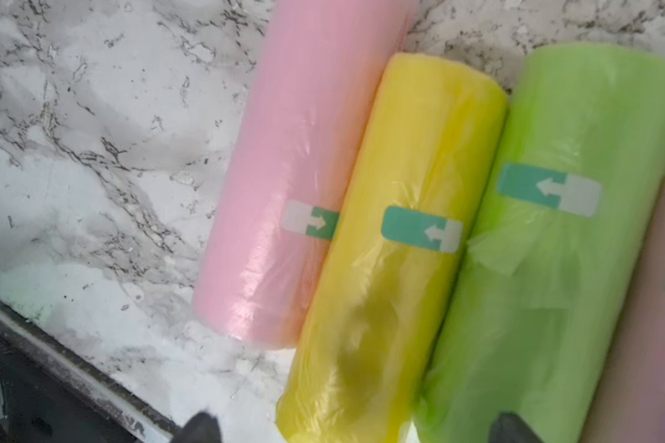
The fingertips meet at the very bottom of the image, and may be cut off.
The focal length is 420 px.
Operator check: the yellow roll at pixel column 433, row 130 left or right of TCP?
Right
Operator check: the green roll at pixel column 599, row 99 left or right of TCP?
Right
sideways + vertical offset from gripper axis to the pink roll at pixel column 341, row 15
0.2 centimetres to the left; 7.7 centimetres up
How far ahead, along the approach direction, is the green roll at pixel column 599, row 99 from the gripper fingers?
5.7 centimetres
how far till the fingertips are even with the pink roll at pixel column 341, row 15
9.5 centimetres
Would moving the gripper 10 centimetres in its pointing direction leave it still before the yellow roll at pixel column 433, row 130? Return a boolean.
False
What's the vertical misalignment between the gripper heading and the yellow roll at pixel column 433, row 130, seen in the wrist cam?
4.9 centimetres up
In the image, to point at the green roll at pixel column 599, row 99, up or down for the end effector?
Up
